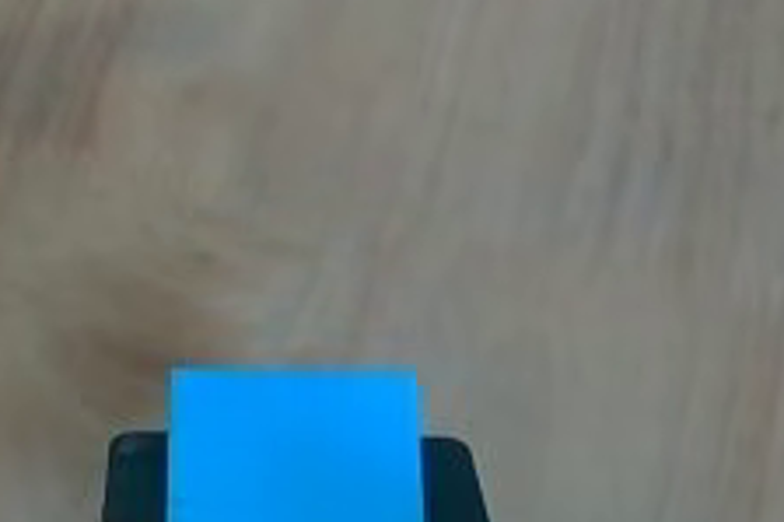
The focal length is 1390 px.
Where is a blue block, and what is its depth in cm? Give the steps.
Position in the image: (299, 499)
Edge pixels: (169, 514), (421, 514)
Apparent size = 421 - 169 = 252 px
Real size: about 2.8 cm
Distance = focal length * real size / apparent size = 1390 * 2.8 / 252 = 15.4 cm
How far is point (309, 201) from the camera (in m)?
0.252
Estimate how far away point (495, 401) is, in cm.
23.1
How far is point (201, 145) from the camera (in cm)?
25.8
